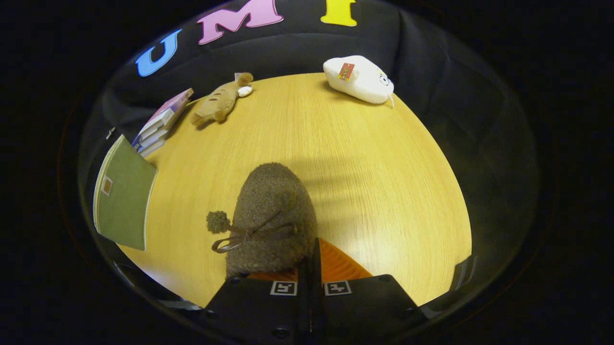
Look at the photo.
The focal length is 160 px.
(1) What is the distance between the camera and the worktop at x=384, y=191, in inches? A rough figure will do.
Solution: 8 in.
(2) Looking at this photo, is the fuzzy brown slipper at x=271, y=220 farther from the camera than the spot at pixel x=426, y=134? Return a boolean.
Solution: False
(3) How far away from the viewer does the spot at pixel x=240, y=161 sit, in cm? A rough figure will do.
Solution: 26 cm.
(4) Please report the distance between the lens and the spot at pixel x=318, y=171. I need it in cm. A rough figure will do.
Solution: 24 cm.
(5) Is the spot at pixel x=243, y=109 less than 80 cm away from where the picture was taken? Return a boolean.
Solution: True
